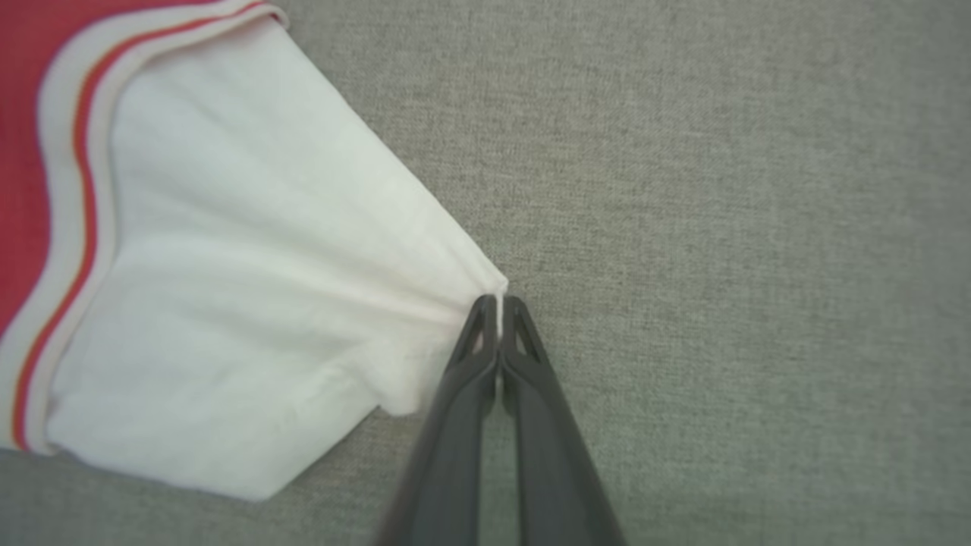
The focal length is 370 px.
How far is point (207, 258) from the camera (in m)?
0.10
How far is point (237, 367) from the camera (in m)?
0.10
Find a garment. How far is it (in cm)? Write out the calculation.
Pixel: (261, 279)
Endpoints: (199, 488), (299, 52)
Size in the image = sqrt((299 - 199)^2 + (488 - 52)^2) = 447 px
Real size: about 12.8 cm
Distance = focal length * real size / size in the image = 370 * 12.8 / 447 = 10.6 cm
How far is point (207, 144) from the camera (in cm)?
10.2
